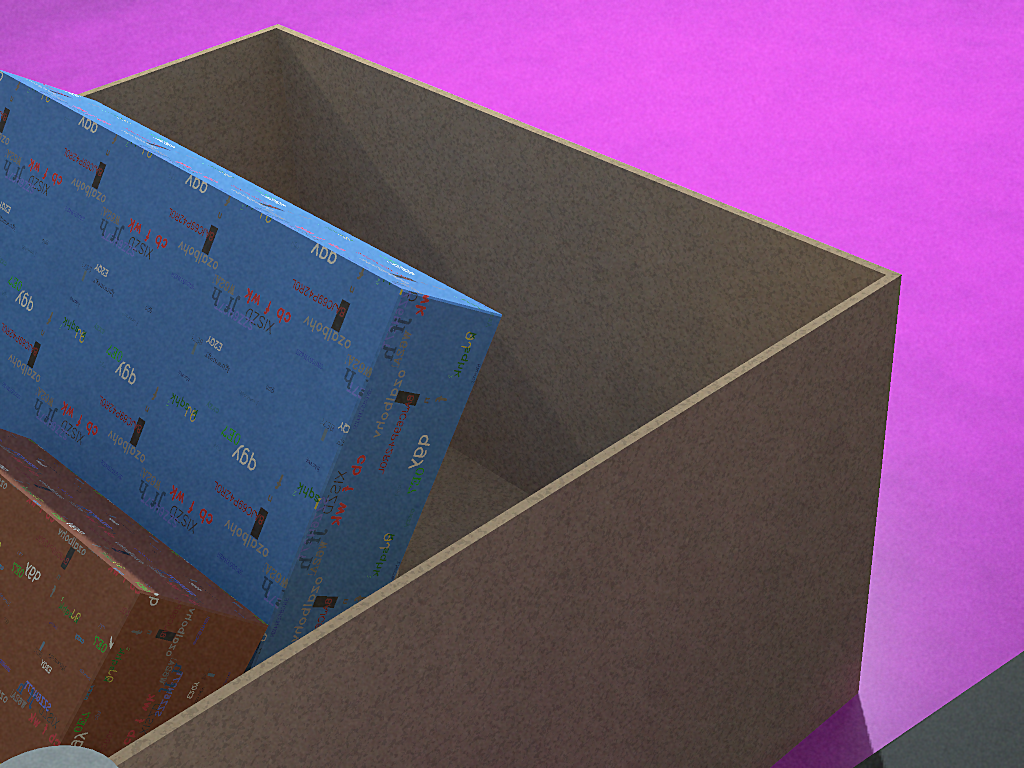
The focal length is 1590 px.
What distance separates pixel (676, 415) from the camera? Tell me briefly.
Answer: Close to 53.3 cm.
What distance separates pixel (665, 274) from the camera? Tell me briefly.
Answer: Close to 69.8 cm.
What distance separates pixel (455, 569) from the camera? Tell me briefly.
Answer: Close to 48.2 cm.
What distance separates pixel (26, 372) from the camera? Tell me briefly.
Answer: Close to 67.3 cm.
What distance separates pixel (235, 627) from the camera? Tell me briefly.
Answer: Close to 54.2 cm.
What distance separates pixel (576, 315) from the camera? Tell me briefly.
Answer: Close to 75.8 cm.
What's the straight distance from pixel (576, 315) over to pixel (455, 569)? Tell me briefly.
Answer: Roughly 29.4 cm in a straight line.
